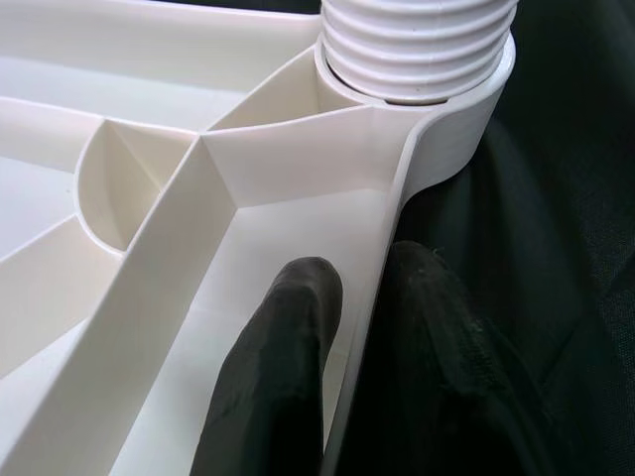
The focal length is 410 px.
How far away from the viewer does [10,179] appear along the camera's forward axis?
18.1 centimetres

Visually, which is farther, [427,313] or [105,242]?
[105,242]

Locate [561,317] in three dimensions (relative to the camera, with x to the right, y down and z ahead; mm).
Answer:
(66, 22, 110)

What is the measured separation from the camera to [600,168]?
13.4 centimetres

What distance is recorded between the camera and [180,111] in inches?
7.64

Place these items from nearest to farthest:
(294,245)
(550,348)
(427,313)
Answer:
(427,313) → (550,348) → (294,245)

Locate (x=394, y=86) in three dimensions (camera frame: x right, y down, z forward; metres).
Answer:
(0.020, -0.041, 0.111)

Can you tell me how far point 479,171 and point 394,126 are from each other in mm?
43

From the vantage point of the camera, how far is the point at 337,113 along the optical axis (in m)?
0.115

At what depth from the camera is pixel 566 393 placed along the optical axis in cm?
10.0

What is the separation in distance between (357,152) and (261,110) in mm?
43

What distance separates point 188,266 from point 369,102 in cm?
7.8

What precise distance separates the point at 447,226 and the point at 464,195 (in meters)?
0.014

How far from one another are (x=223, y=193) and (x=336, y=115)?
5.6 cm

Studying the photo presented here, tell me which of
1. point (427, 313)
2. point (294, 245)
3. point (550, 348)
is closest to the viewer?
point (427, 313)

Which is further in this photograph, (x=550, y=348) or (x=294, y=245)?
(x=294, y=245)

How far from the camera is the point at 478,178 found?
0.461 feet

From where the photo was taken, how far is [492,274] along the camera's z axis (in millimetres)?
121

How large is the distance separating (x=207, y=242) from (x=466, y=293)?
9.7 centimetres

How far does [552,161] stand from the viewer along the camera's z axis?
0.139m

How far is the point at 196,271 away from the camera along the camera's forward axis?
0.458ft

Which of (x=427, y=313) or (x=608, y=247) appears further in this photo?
(x=608, y=247)

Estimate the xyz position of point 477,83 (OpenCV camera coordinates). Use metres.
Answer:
(0.044, -0.043, 0.112)
